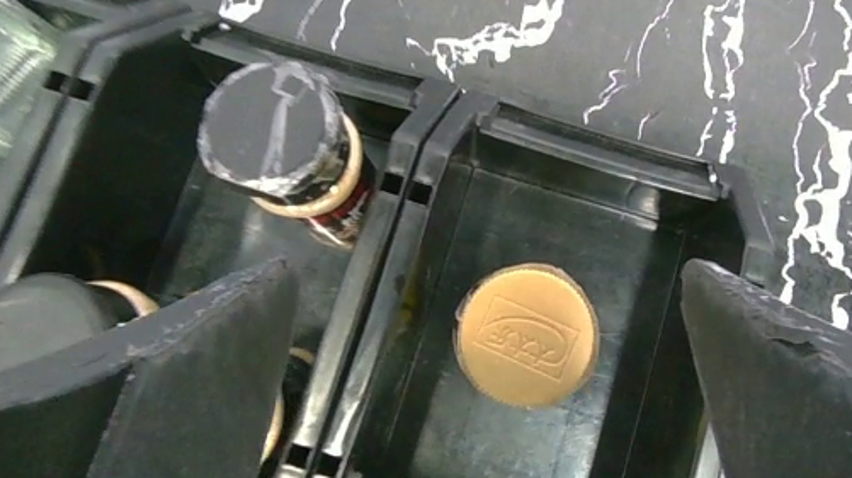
(1) Does the black tray at pixel (123, 203) lie closer than 7.4 centimetres to the tips of the claw?
Solution: no
